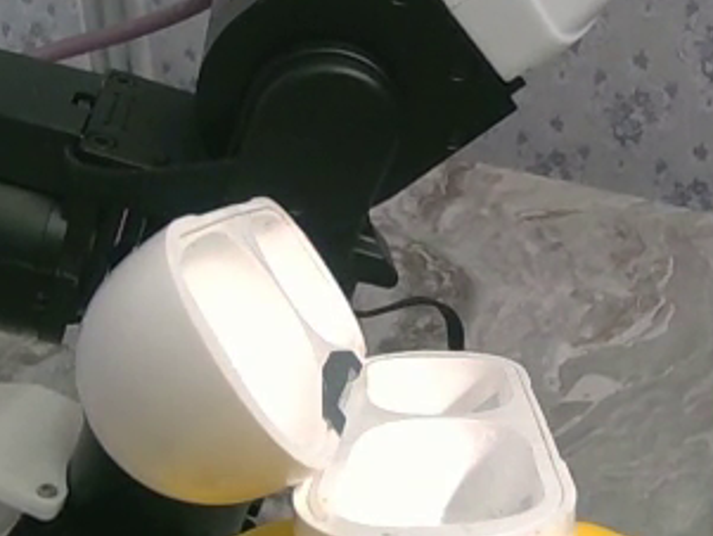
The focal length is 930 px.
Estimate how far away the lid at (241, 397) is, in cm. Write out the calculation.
Real span ~ 2.0 cm
Endpoints: (142, 248), (297, 481)
Apparent span = sqrt((297 - 142)**2 + (481 - 248)**2) = 280 px
Depth = focal length * real span / apparent span = 930 * 2.0 / 280 = 6.6 cm
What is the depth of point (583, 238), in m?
0.64
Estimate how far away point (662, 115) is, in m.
0.73
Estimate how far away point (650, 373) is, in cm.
51.5
